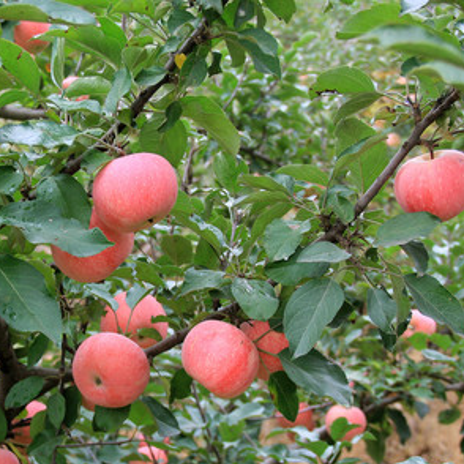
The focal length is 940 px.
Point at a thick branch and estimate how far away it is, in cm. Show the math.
Position in the image: (395, 163)
Edges: (329, 240), (455, 90)
Apparent size = √((455 − 329)² + (240 − 90)²) = 196 px
Physical size ≈ 17.0 cm
Distance from the camera = focal length × physical size / apparent size = 940 × 17.0 / 196 = 81.5 cm
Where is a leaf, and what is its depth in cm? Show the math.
Position in the image: (52, 228)
Edges: (2, 209), (108, 246)
Apparent size = √((108 − 2)² + (246 − 209)²) = 112 px
Physical size ≈ 9.4 cm
Distance from the camera = focal length × physical size / apparent size = 940 × 9.4 / 112 = 78.9 cm
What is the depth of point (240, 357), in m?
0.865
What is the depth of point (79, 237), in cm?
77.2
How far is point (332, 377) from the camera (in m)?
0.867
